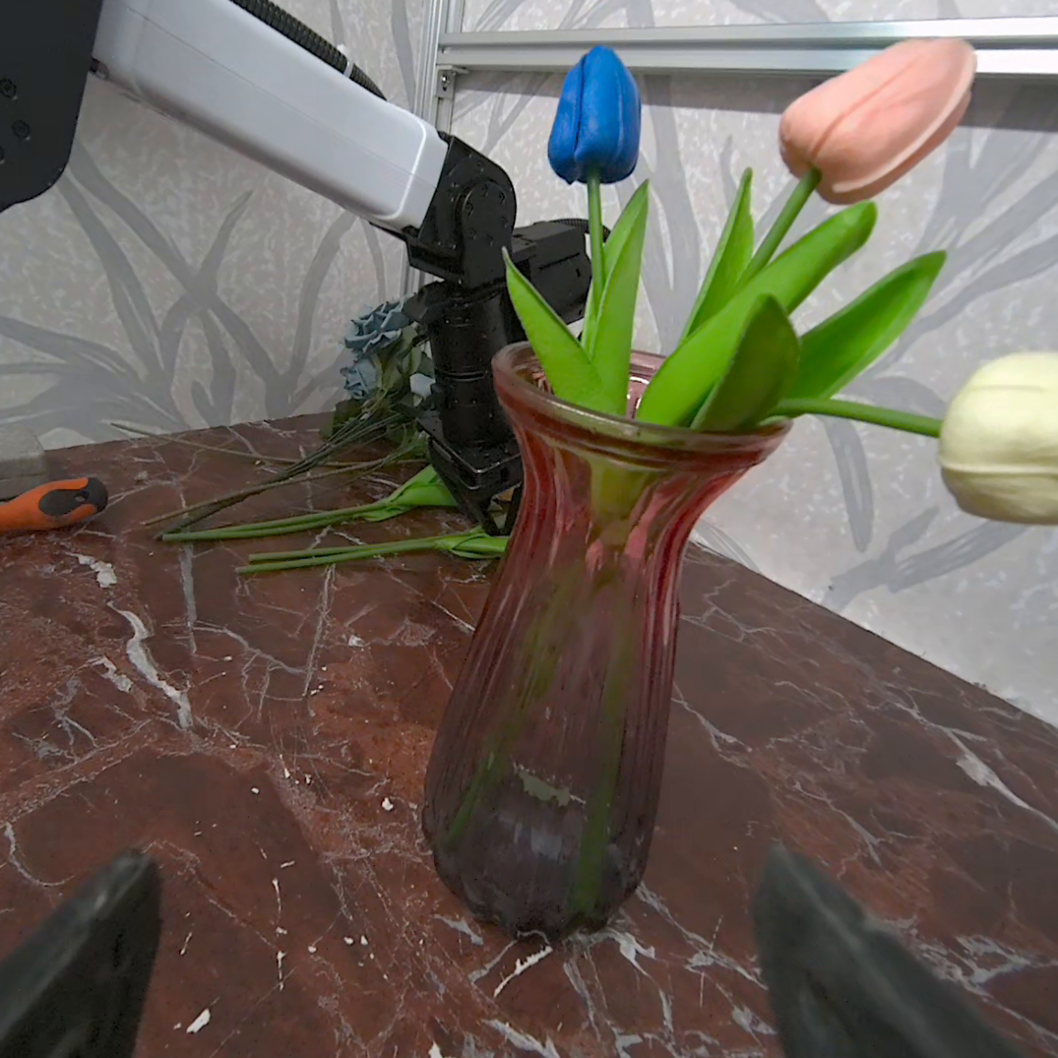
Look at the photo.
From the camera's view, can you rule out the pink tulip @ (x=877, y=117) being to the right of the screwdriver @ (x=63, y=503)?
Answer:
No.
With image rows numbered from the top starting at zero, is the row number of the vase @ (x=555, y=724) smaller than that of the screwdriver @ (x=63, y=503)?
Answer:
No.
With zero at the image's left edge, would a horizontal ruler reading at the screwdriver @ (x=63, y=503) exceed one at the vase @ (x=555, y=724)?
Answer:
No.
In a camera coordinate system whose z axis points into the scene, would the screwdriver @ (x=63, y=503) sit at a lower z than the pink tulip @ (x=877, y=117)?
Answer:
No.
Which way should I slide the picture under the crop box to centre the pink tulip @ (x=877, y=117), right or left?
Answer:
Left.
When rendering a z-buffer whose values increase with distance from the camera, which has the smaller value, the screwdriver @ (x=63, y=503) or the vase @ (x=555, y=724)?
Answer:
The vase.
